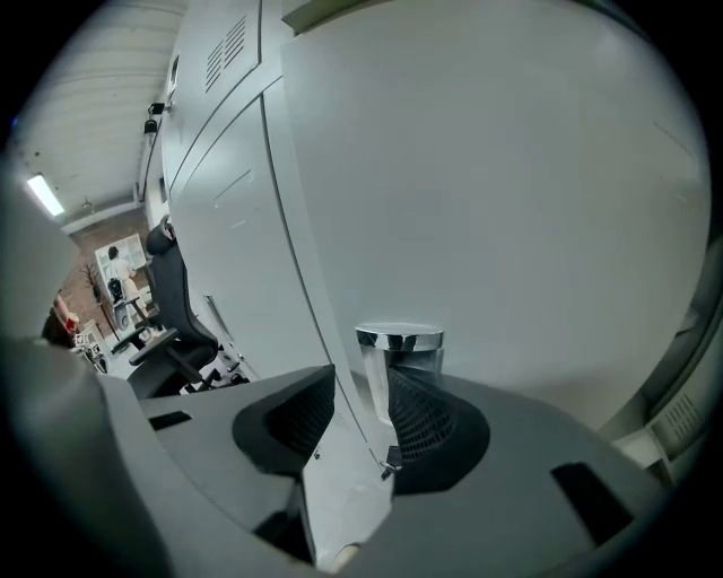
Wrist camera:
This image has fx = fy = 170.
Prompt: From this vantage point, how far off is the locker door located at (497, 192), in centimeters? Tell me briefly.
Response: I'd say 4.9 centimetres.

Prompt: Let me know the depth of the spot at (285, 148). Report lengths in centimeters. Tell me briefly.
Response: That's 7.1 centimetres.

Prompt: Where along the depth axis is the spot at (306, 175), counting from the camera, in centimeters? Tell me briefly.
Response: Roughly 7.5 centimetres from the viewpoint.

